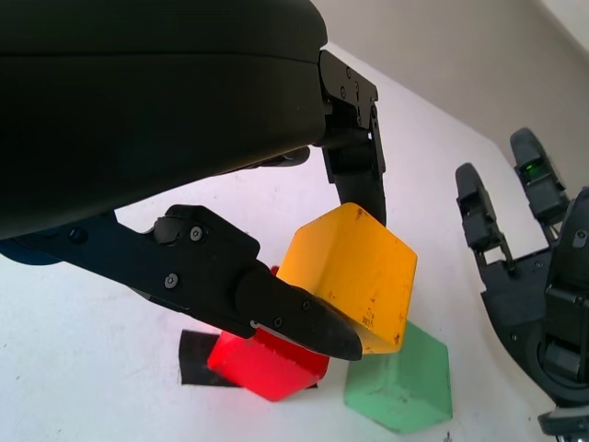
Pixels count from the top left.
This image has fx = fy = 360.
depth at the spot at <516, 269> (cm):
17.1
